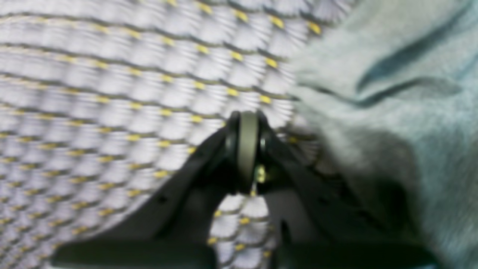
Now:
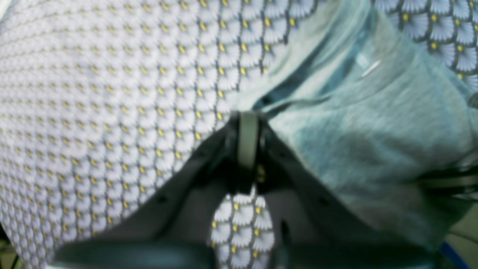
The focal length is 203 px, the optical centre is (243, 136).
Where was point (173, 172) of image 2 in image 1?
[166, 168]
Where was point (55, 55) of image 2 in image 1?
out of view
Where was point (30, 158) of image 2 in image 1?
out of view
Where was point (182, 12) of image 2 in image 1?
out of view
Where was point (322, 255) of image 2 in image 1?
on the gripper
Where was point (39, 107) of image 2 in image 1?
out of view
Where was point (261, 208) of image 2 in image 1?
hidden
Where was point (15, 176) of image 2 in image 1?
out of view
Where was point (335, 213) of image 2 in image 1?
on the gripper
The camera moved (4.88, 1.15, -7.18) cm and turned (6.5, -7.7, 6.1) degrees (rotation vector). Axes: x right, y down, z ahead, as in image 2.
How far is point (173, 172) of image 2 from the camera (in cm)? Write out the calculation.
In image 1: (166, 168)
Lens distortion: small
With the camera's turn undone = (166, 168) rotated by (-6.5, 7.7, -6.1) degrees = (199, 197)
Parallax in x = 199 - 173 = 26 px
Pixels from centre = 199 - 243 = -44 px
Depth = (focal length × move right - pixels from centre × move ahead) / parallax = (203 × 4.88 - (-44) × (-7.18)) / 26 = (990.64 - 315.92) / 26 = 674.72 / 26 = 26.0 cm
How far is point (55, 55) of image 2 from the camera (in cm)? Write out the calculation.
In image 1: out of view, so can't triangulate
Depth ≈ 29.4 cm
